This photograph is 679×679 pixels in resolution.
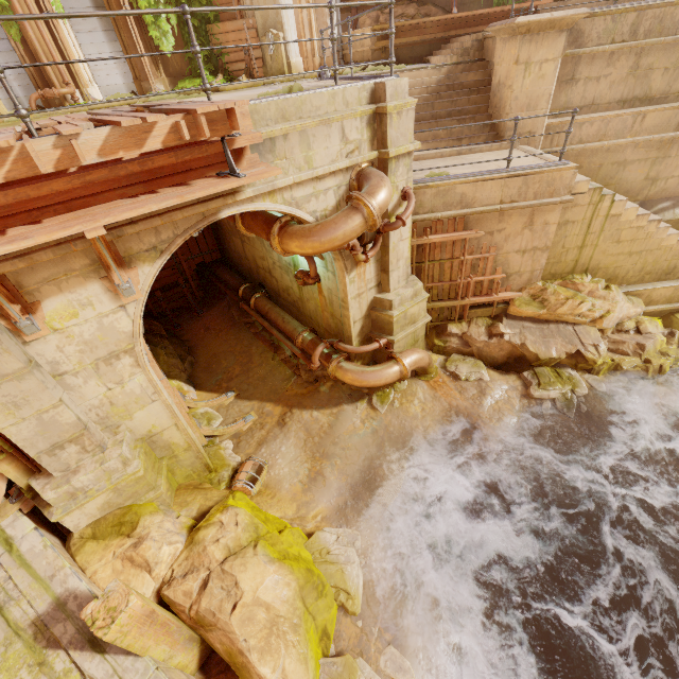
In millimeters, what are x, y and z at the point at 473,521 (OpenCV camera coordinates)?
(2781, 3770, 7035)

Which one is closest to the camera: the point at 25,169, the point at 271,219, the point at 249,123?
the point at 25,169

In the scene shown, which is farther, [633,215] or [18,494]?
[633,215]

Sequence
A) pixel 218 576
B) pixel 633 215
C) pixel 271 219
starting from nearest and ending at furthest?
1. pixel 218 576
2. pixel 271 219
3. pixel 633 215

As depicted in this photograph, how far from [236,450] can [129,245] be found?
529 centimetres

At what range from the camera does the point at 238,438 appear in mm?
8359

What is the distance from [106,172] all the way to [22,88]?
40.5 feet

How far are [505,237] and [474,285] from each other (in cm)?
139

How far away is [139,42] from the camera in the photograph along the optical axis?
443 inches

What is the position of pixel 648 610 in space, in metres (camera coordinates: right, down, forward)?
(5.25, 4.60, 5.77)

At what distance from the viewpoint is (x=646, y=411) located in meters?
8.19

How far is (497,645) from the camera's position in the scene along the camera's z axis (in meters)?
5.48

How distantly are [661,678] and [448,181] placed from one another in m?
9.18

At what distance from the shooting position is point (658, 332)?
9.41 metres

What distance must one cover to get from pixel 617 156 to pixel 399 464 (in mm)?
10668

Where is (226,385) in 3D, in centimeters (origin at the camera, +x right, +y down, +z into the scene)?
(-327, 134, 983)

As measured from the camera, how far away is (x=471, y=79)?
32.4ft

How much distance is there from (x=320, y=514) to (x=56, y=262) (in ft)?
19.7

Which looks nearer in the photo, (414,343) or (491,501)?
(491,501)

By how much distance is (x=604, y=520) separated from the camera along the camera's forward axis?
6840 mm

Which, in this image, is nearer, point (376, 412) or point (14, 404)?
point (14, 404)

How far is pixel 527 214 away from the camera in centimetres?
791

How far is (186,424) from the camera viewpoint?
20.6 feet
